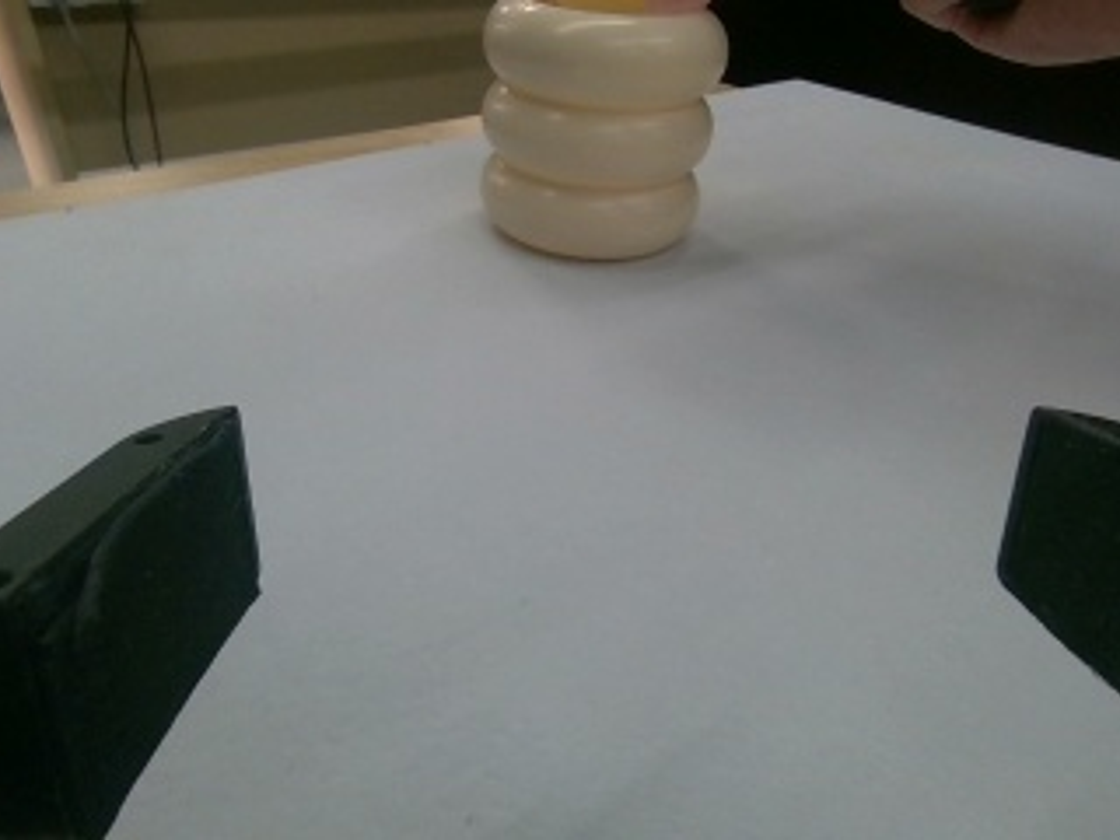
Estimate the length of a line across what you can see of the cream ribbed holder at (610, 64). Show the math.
Actual size ≈ 9.8 cm
Edges: (486, 126), (713, 131)
Apparent size = √((713 - 486)² + (131 - 126)²) = 227 px
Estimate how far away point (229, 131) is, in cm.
144.3
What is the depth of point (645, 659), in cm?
17.1
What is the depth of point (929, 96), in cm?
73.6
